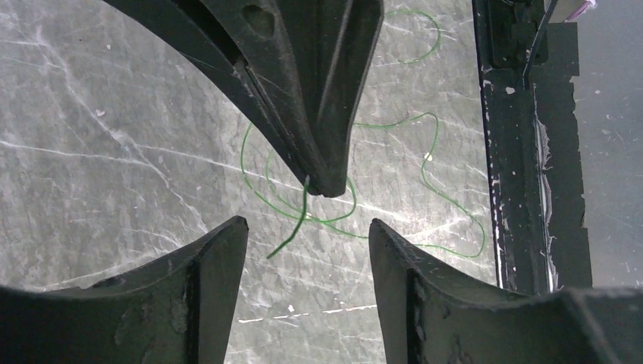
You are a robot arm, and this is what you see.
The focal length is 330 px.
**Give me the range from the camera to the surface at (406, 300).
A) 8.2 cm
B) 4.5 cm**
A) 8.2 cm

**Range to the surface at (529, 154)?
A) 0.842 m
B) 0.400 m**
B) 0.400 m

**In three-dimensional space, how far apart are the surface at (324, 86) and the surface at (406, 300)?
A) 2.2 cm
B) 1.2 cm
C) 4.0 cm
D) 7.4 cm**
D) 7.4 cm

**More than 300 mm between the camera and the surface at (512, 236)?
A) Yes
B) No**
A) Yes

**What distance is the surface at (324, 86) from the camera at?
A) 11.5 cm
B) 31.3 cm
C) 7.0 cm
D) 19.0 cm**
A) 11.5 cm

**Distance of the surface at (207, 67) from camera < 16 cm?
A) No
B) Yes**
B) Yes

